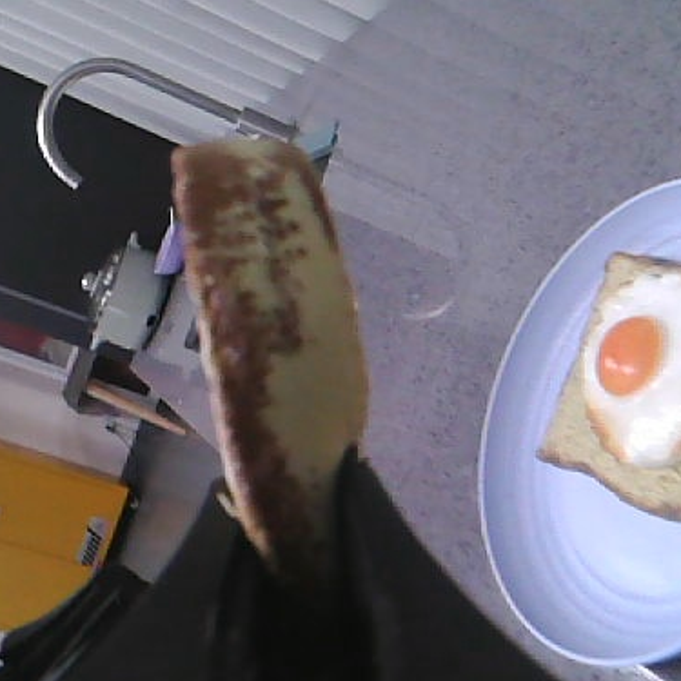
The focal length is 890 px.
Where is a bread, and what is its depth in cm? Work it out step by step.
Pixel: (267, 276)
Opposite edges: (241, 140), (327, 578)
Apparent size = sqrt((327 - 241)^2 + (578 - 140)^2) = 446 px
True size ≈ 5.5 cm
Distance from the camera = focal length * true size / apparent size = 890 * 5.5 / 446 = 11.0 cm
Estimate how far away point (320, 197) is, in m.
0.114
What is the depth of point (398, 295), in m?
0.763
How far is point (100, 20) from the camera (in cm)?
156.8
